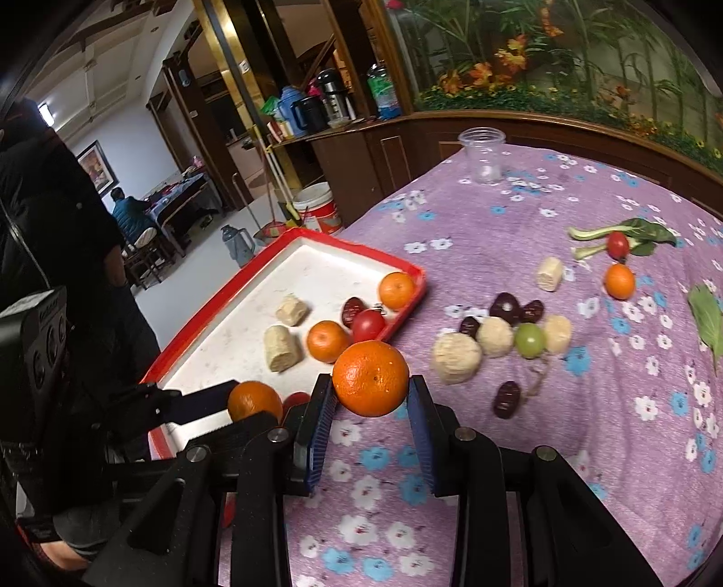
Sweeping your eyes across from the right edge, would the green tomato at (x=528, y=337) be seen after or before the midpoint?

before

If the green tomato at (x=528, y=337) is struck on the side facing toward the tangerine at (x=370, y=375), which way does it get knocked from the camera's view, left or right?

right

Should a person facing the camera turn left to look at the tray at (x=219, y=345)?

no

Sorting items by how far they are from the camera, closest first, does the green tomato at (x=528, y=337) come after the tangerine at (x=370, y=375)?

yes

